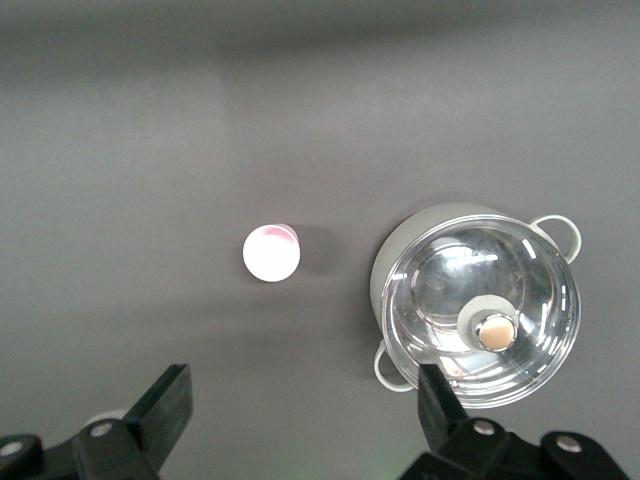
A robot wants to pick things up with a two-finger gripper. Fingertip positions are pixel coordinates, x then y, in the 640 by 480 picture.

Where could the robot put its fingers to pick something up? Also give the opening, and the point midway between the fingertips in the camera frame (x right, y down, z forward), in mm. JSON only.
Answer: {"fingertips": [[249, 230], [299, 268]], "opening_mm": 90, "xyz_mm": [-70, 12, 563]}

